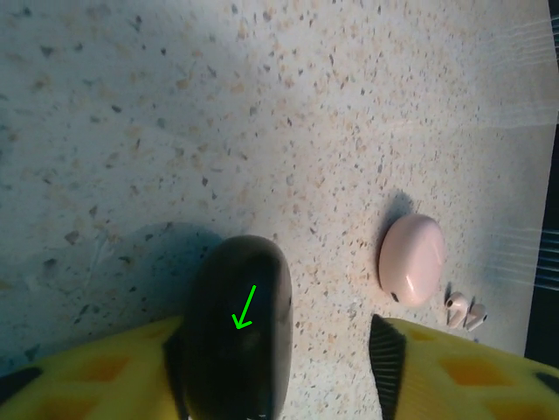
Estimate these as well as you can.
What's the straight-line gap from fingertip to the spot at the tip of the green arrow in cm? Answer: 2.5 centimetres from the fingertips.
